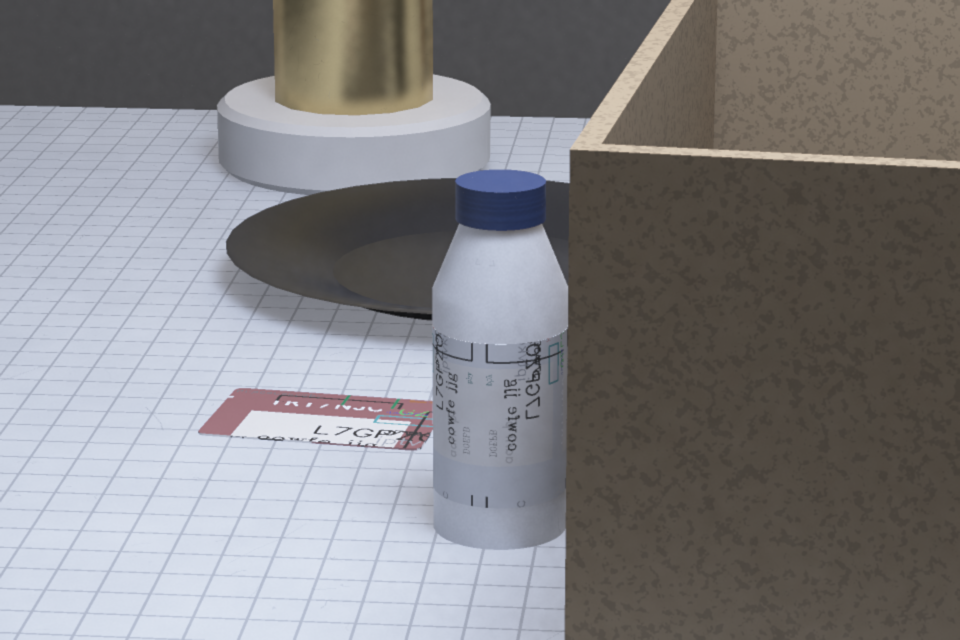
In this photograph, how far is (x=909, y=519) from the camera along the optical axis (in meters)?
0.793

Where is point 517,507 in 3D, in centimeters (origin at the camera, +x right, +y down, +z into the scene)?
(1.3, 6.3, 94.7)

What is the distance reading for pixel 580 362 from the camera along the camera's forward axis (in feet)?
2.619

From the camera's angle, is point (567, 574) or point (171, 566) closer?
point (567, 574)

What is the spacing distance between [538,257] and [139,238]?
0.423 m

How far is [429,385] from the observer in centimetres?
111.4

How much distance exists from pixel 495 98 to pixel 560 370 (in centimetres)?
354.3

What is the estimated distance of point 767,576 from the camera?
807mm

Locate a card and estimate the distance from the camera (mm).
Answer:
(322, 419), 1073 mm

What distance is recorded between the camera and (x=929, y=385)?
2.561 feet

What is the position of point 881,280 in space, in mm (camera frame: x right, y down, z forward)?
(110, -11, 774)

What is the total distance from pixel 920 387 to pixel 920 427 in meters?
0.012

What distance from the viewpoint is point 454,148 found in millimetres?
1398

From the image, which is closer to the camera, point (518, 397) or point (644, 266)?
point (644, 266)

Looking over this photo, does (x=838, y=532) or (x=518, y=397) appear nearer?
(x=838, y=532)

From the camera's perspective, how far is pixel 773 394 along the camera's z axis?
0.790 m

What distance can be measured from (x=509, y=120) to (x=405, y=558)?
62.6 centimetres

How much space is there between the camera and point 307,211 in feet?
4.282
